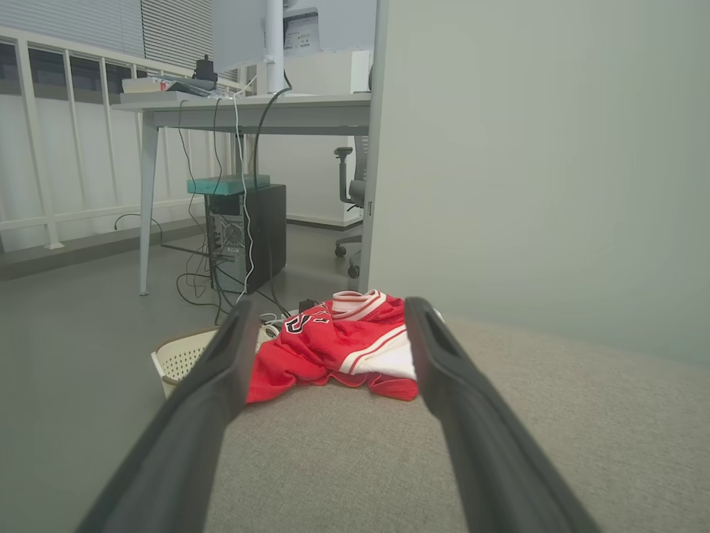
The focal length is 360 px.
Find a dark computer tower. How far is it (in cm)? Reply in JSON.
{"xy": [234, 230], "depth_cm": 155.8}
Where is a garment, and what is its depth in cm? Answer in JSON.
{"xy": [342, 341], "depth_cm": 43.6}
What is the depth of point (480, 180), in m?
0.79
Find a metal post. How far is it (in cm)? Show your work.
Location: (33, 128)
Endpoints: (19, 39), (55, 248)
Size in pixels = sqrt((55 - 19)**2 + (248 - 39)**2) = 212 px
Physical size ~ 99.7 cm
Distance = focal length * physical size / size in pixels = 360 * 99.7 / 212 = 169.3 cm
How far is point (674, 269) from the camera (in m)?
0.68
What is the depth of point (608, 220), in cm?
70.5
